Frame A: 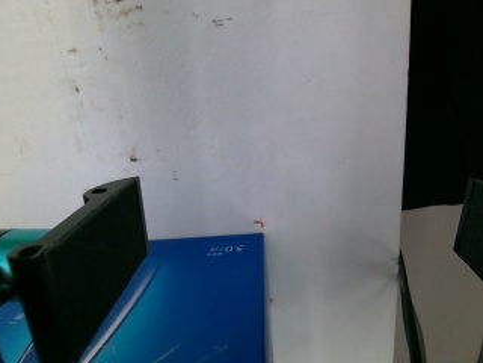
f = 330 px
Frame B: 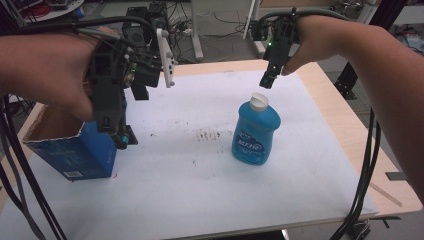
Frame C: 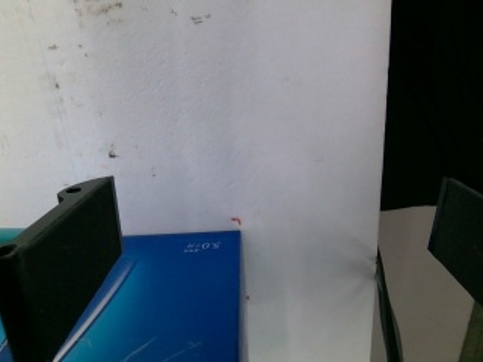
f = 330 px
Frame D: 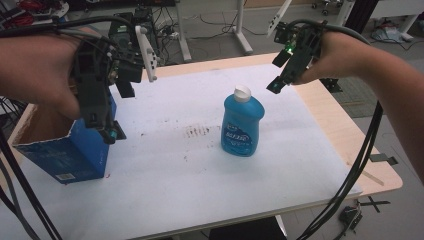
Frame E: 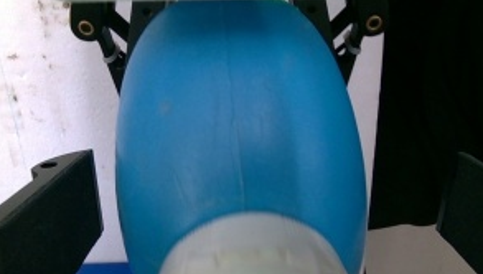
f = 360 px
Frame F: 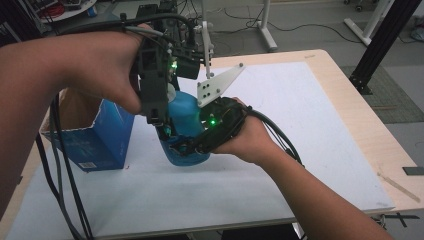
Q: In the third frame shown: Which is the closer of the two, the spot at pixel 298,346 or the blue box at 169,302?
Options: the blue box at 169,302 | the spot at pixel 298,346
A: the blue box at 169,302
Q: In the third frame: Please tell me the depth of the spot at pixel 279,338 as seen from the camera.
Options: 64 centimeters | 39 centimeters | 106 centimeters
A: 39 centimeters
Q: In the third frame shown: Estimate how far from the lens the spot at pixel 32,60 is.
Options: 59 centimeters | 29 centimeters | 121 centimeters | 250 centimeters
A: 29 centimeters
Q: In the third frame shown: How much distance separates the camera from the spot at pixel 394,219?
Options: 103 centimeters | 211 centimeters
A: 103 centimeters
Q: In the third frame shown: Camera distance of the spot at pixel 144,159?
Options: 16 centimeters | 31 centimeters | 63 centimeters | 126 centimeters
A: 31 centimeters
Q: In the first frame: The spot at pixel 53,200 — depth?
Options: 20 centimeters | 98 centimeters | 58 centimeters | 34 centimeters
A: 34 centimeters
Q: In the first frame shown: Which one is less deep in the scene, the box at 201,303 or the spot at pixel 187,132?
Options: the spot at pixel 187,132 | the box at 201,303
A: the box at 201,303
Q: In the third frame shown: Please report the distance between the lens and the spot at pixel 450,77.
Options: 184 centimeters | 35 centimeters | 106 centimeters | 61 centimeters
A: 35 centimeters
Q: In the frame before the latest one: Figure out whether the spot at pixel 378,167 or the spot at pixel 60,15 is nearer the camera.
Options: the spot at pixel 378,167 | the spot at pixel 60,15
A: the spot at pixel 60,15
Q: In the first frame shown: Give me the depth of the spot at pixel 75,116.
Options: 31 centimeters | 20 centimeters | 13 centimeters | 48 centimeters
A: 31 centimeters
